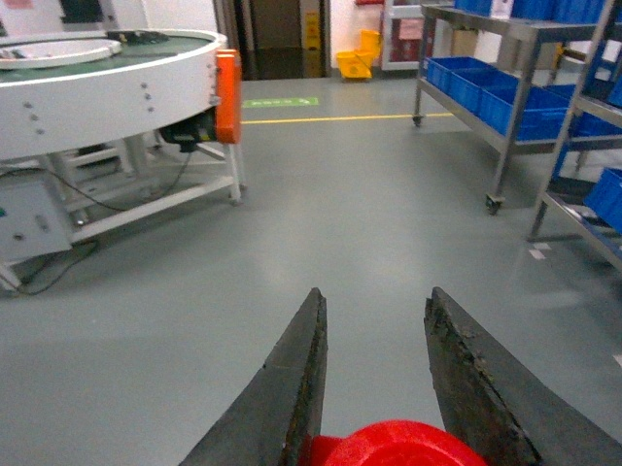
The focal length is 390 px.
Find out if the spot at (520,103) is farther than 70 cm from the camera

Yes

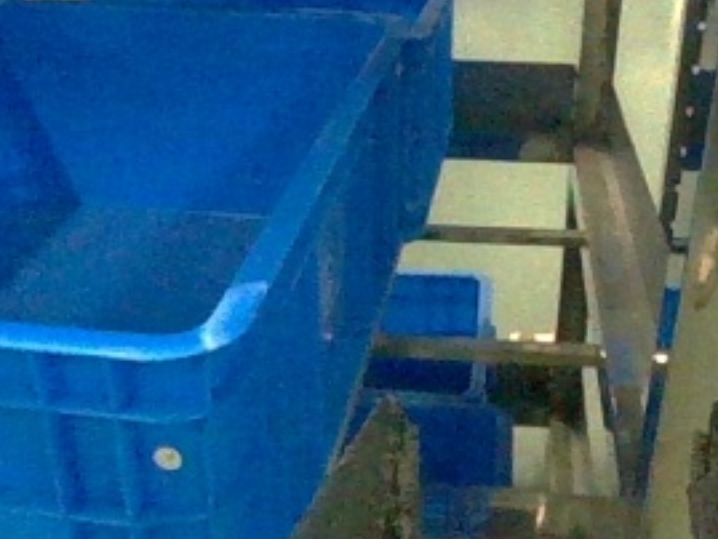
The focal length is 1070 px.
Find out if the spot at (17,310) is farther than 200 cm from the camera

No

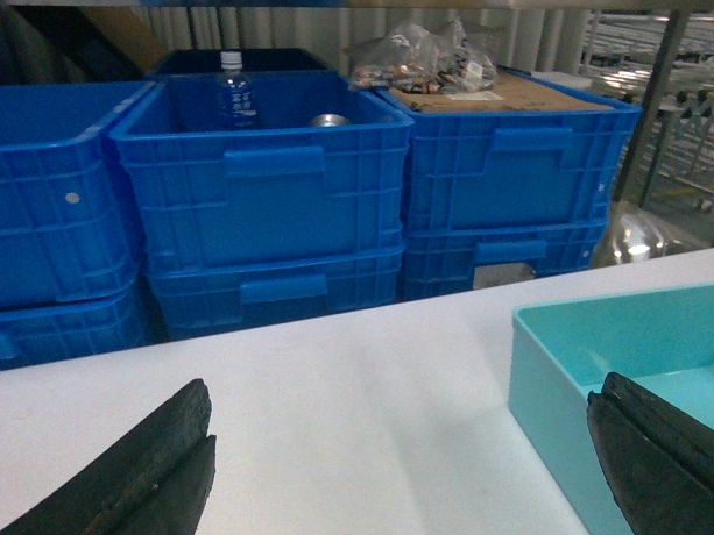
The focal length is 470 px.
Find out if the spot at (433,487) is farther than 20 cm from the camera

Yes

